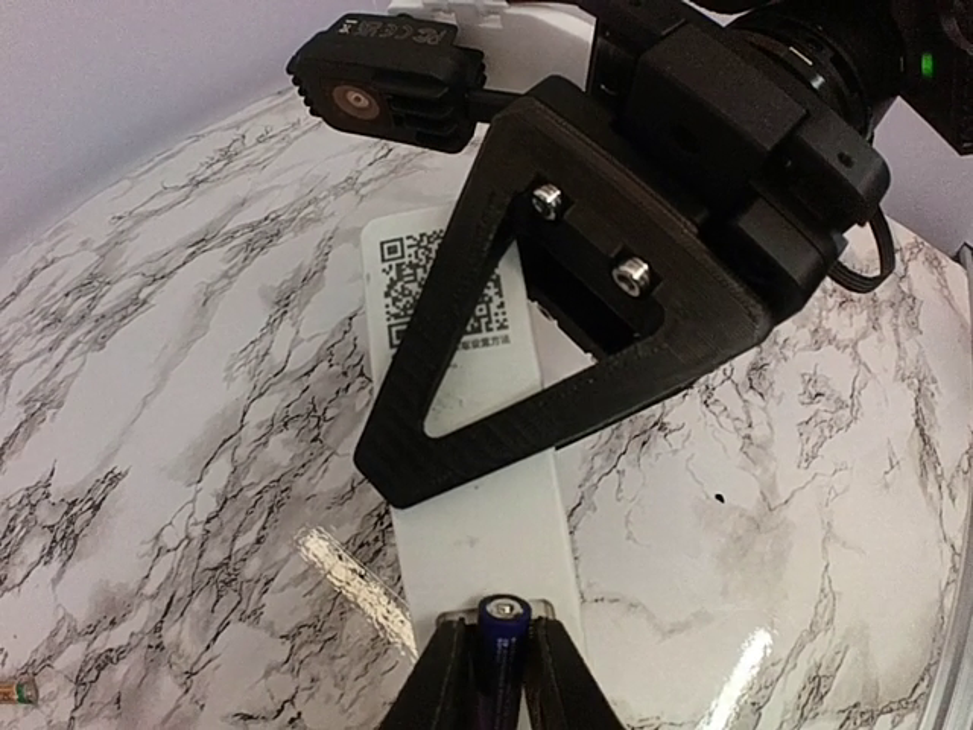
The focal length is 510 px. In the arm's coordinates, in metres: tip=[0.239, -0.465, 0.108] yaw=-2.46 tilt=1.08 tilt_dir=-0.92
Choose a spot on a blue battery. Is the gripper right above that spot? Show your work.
Blue battery: at (503, 639)
Where the gripper would land: (501, 642)
Offset right in the picture ≈ 0.000 m
Offset up in the picture ≈ 0.000 m
Picture right, in the arm's axes = (cos(yaw), sin(yaw)) = (cos(-2.46), sin(-2.46)) = (-0.777, -0.630)
Picture up, in the arm's axes = (-sin(yaw), cos(yaw)) = (0.630, -0.777)
Move = offset right × picture right + offset up × picture up = 0.000 × (-0.777, -0.630) + 0.000 × (0.630, -0.777) = (0.000, 0.000) m
New position = tip + move = (0.239, -0.465) + (0.000, 0.000) = (0.239, -0.465) m
Length of the move = √(0.000² + 0.000²) = 0.000 m
Lined up (within 0.02 m)? 0.000 < 0.02, so yes
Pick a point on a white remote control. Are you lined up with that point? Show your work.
White remote control: at (484, 525)
Where the gripper would land: (501, 642)
Offset right in the picture ≈ -0.004 m
Offset up in the picture ≈ 0.022 m
Picture right, in the arm's axes = (cos(yaw), sin(yaw)) = (cos(-2.46), sin(-2.46)) = (-0.777, -0.630)
Picture up, in the arm's axes = (-sin(yaw), cos(yaw)) = (0.630, -0.777)
Move = offset right × picture right + offset up × picture up = -0.004 × (-0.777, -0.630) + 0.022 × (0.630, -0.777) = (0.017, -0.015) m
New position = tip + move = (0.239, -0.465) + (0.017, -0.015) = (0.256, -0.480) m
Length of the move = √(0.017² + (-0.015)²) = 0.023 m
Lined up (within 0.02 m)? 0.023 ≥ 0.02, so no
